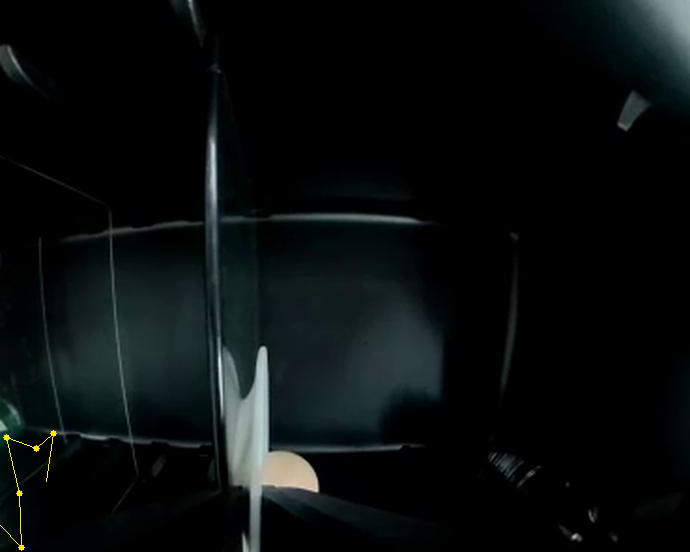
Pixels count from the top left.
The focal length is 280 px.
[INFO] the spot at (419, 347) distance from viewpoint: 34.2 centimeters
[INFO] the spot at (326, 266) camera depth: 32.1 centimeters
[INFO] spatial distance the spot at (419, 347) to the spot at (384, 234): 13.6 centimeters
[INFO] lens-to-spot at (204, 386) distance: 27.8 centimeters
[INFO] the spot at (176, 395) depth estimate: 26.9 centimeters
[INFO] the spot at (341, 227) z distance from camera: 32.6 centimeters
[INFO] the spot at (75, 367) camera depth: 23.8 centimeters
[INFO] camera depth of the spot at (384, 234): 33.7 centimeters
